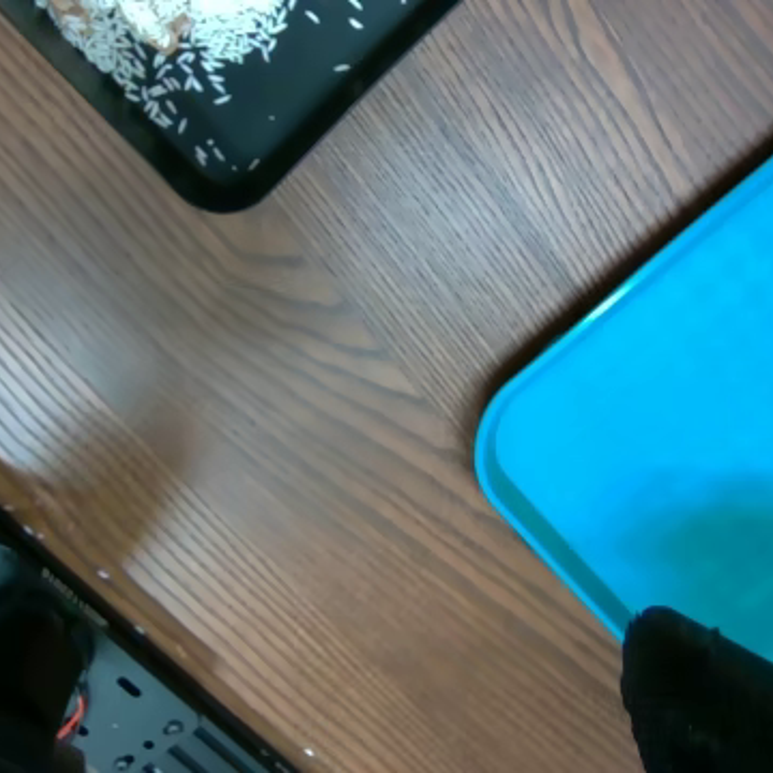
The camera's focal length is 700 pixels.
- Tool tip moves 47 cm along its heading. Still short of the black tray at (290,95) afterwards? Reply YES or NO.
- NO
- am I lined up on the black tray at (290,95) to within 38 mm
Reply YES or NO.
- NO
